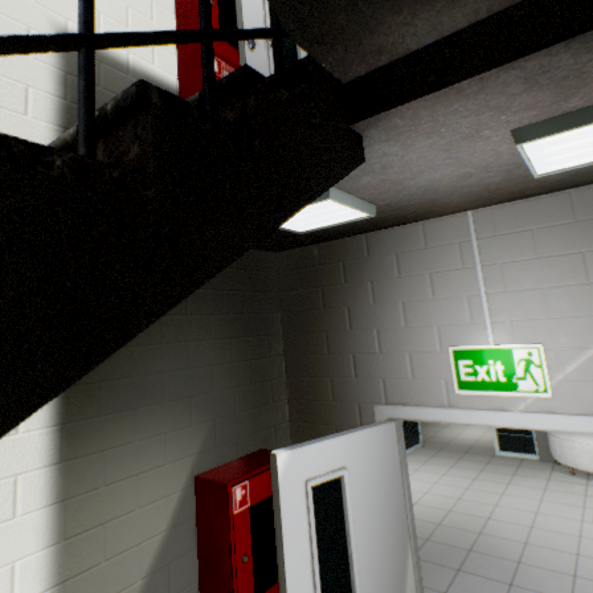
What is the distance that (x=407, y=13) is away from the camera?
42.9 inches

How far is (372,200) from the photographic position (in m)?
2.28

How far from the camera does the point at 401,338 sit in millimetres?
2947

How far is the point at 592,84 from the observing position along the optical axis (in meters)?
1.29

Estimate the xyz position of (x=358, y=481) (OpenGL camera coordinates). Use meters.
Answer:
(0.34, -1.06, -2.64)

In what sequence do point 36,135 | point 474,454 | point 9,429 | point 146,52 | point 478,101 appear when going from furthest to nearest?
point 474,454, point 146,52, point 36,135, point 478,101, point 9,429

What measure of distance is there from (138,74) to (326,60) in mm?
1811

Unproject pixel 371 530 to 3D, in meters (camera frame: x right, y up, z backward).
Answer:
(0.41, -1.33, -2.66)

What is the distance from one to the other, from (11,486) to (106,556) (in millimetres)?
629

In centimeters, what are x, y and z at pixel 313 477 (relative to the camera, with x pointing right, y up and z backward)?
(7, -96, -242)

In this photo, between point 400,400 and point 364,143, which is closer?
point 364,143

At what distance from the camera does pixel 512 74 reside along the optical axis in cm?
118

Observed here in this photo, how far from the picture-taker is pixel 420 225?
2.88m

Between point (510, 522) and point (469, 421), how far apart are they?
461 cm

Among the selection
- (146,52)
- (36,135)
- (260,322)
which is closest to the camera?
(36,135)

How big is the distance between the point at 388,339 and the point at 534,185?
1.26m

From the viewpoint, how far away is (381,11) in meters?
1.07

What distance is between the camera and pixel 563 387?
8.11ft

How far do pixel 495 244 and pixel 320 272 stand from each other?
1.19 meters

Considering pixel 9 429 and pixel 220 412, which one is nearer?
pixel 9 429

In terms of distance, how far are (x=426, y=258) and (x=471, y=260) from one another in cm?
27

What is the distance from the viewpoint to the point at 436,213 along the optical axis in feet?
8.89
